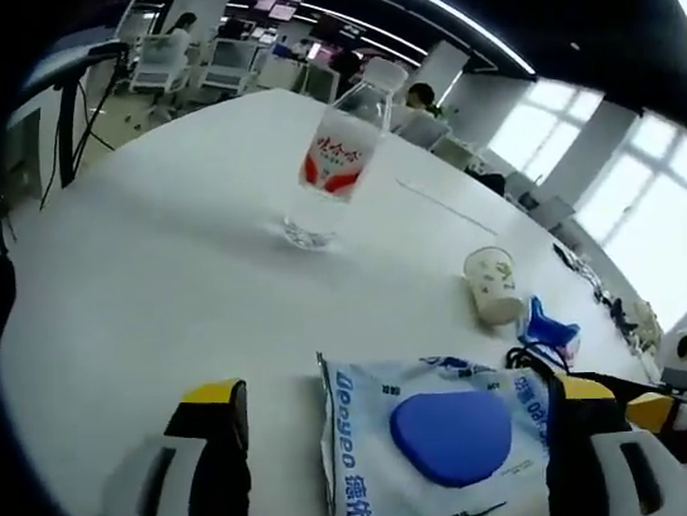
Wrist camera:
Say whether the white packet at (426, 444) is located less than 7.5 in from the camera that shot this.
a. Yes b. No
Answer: a.
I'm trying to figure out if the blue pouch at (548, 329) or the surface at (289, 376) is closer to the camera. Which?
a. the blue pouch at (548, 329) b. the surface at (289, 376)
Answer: b.
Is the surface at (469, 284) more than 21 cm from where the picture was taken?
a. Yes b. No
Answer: a.
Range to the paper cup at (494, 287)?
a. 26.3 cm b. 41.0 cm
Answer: a.
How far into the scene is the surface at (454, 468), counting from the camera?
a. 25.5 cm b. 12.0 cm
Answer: b.
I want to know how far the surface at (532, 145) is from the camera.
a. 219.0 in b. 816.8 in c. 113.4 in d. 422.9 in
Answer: c.
